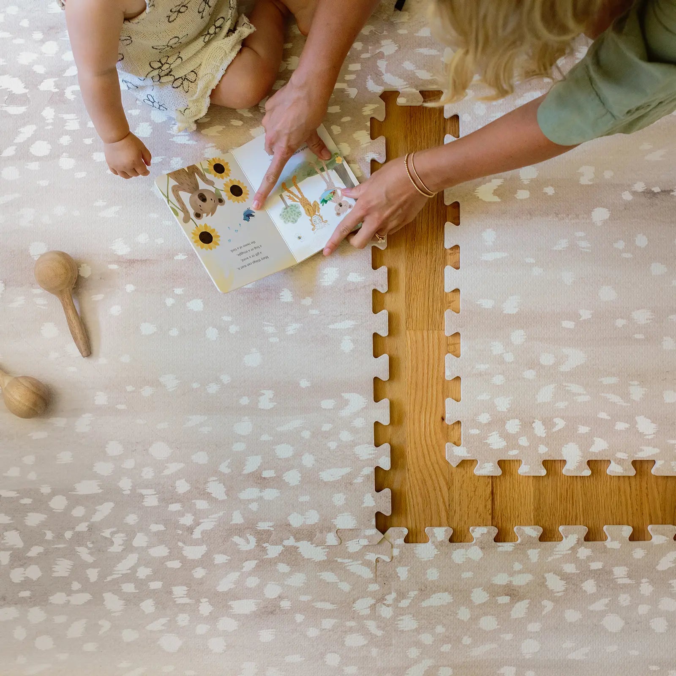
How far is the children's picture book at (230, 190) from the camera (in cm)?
93.5
